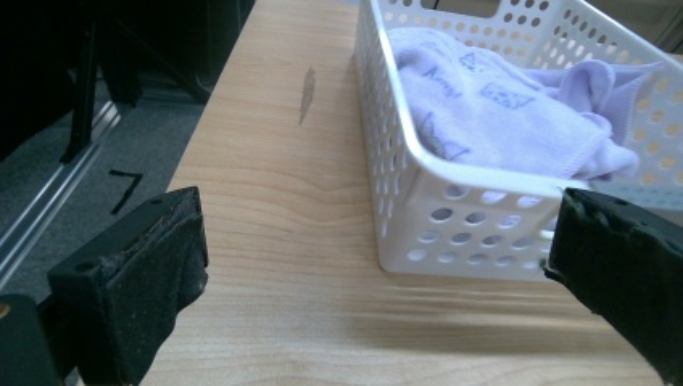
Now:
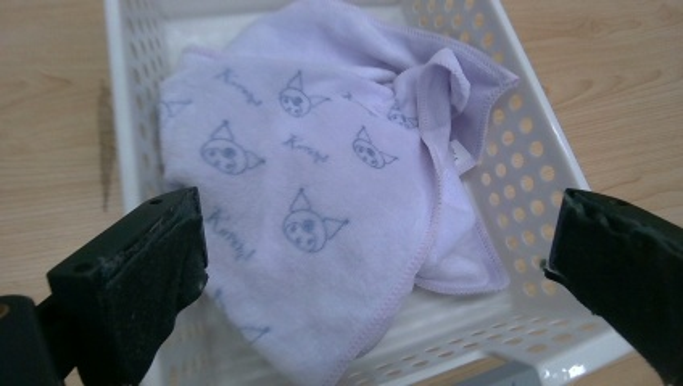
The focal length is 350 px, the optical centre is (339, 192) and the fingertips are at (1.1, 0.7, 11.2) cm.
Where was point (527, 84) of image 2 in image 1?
[673, 66]
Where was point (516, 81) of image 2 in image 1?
[661, 64]
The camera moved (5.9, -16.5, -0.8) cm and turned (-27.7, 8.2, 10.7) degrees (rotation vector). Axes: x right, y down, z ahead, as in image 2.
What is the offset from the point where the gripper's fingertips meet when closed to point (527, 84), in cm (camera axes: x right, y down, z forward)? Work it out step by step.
Same point in image 1: (673, 66)
Lens distortion: small
With the camera's turn undone = (673, 66) rotated by (27.7, -8.2, -10.7) degrees = (646, -232)
Parallax in y = -232 - 84 = -316 px
Pixels from centre = -232 - 192 = -424 px
Depth = (focal length × move down - pixels from centre × move ahead) / parallax = (350 × (-16.5) - (-424) × (-0.8)) / (-316) = (-5775 - 339.2) / (-316) = -6114.2 / (-316) = 19.3 cm
Right of the camera = (x - centre x) × depth / focal length = (527 - 339) × 19.3 / 350 = 10.4 cm
Down from the camera = (y - centre y) × depth / focal length = (84 - 192) × 19.3 / 350 = -6.0 cm
From the fingertips = (right, down, depth) - fingertips = (10.4, -6.0, 19.3) - (1.1, 0.7, 11.2) = (9.3, -6.7, 8.1) cm
Between the fingers? no
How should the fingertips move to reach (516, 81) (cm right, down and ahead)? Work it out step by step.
Same point in image 1: (661, 64)
Lens distortion: small
With the camera's turn undone = (661, 64) rotated by (27.7, -8.2, -10.7) degrees = (633, -235)
Parallax in y = -235 - 81 = -316 px
Pixels from centre = -235 - 192 = -427 px
Depth = (focal length × move down - pixels from centre × move ahead) / parallax = (350 × (-16.5) - (-427) × (-0.8)) / (-316) = (-5775 - 341.6) / (-316) = -6116.6 / (-316) = 19.4 cm
Right of the camera = (x - centre x) × depth / focal length = (516 - 339) × 19.4 / 350 = 9.8 cm
Down from the camera = (y - centre y) × depth / focal length = (81 - 192) × 19.4 / 350 = -6.2 cm
From the fingertips = (right, down, depth) - fingertips = (9.8, -6.2, 19.4) - (1.1, 0.7, 11.2) = (8.7, -6.9, 8.2) cm
Between the fingers? no
